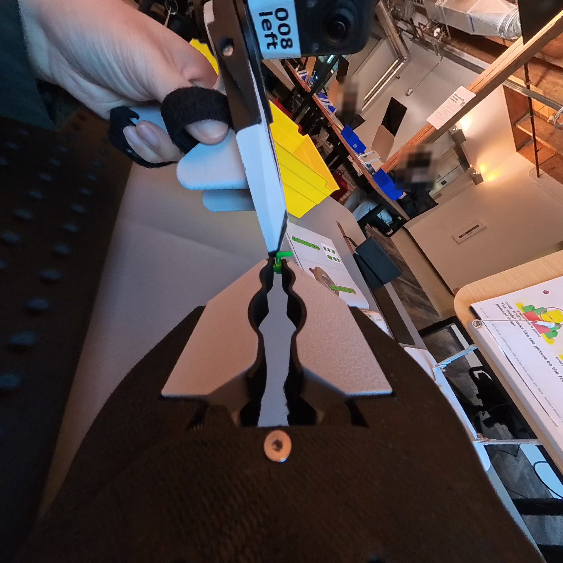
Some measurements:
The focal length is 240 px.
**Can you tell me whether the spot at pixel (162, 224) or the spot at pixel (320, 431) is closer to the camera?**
spot at pixel (320, 431)

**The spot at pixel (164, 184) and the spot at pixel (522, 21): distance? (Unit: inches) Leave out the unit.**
149.3

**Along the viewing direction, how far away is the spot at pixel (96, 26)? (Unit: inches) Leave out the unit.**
4.9

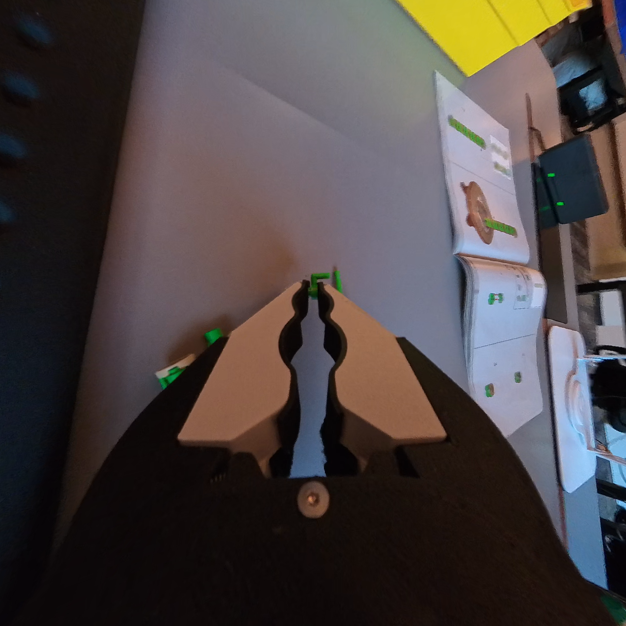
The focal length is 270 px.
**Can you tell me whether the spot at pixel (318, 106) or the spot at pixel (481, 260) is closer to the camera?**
spot at pixel (318, 106)

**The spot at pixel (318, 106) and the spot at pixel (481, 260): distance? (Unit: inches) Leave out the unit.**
8.5

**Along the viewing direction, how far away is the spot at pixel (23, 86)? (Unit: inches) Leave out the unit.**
3.5

